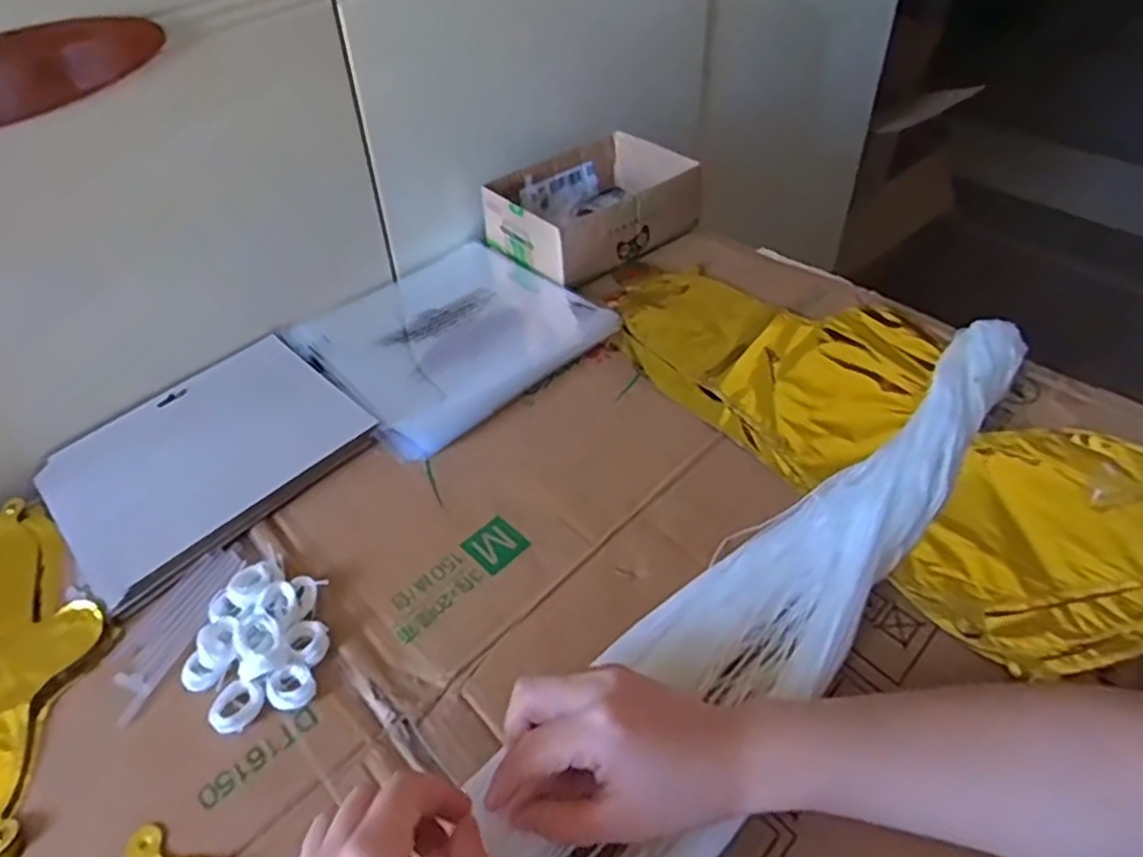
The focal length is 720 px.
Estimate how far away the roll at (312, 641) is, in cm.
41.7
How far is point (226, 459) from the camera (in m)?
0.54
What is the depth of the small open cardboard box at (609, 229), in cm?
74.9
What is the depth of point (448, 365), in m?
0.63
